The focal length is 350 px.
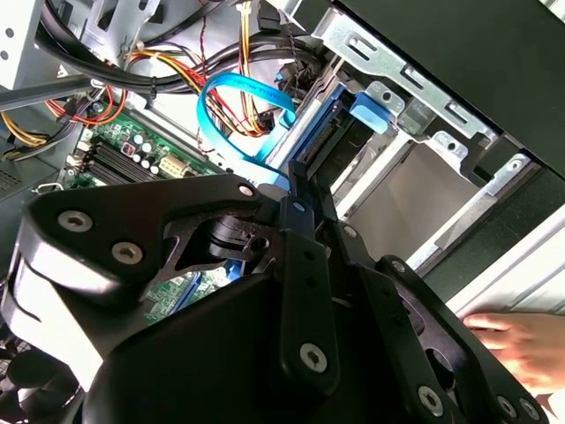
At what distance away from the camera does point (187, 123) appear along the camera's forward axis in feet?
1.01

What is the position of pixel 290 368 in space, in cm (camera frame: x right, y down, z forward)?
(0.2, 2.8, 6.1)

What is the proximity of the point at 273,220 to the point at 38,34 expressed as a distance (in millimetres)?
168

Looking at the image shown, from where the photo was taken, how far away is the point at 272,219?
0.12 metres

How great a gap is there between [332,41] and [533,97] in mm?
75

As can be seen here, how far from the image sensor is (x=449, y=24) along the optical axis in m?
0.12

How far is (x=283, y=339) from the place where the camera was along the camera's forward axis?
0.216 feet

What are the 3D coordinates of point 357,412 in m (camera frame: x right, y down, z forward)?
(0.015, 0.039, 0.066)

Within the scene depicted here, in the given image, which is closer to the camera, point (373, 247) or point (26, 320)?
point (26, 320)

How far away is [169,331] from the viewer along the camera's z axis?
65 millimetres

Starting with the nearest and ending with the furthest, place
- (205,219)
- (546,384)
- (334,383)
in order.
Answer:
(334,383)
(205,219)
(546,384)

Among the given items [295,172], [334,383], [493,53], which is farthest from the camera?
[295,172]

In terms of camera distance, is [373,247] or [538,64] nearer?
[538,64]

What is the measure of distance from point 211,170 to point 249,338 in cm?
26.4

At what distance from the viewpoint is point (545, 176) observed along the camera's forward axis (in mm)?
136

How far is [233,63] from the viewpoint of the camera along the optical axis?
22.7cm

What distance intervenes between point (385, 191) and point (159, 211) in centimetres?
24.3

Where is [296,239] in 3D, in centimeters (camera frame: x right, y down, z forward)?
(0.4, 0.8, 9.8)

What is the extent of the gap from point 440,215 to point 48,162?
351 millimetres

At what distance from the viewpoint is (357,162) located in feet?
0.54

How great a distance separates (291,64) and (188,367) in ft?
0.81

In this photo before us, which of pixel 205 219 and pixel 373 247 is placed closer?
pixel 205 219

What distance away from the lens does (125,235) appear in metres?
0.07
